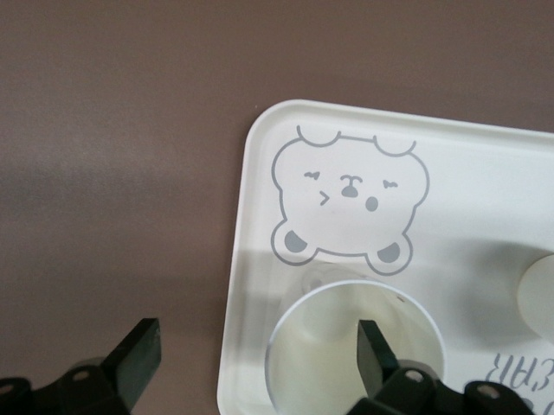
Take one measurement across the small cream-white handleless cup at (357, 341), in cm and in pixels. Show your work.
Real size ≈ 8.8 cm
Edges: (266, 377), (427, 314)
Size in pixels = √((427 - 266)² + (377 - 314)²) = 173 px
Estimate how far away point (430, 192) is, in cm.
21.9
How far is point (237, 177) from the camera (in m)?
0.22
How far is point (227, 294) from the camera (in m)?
0.22
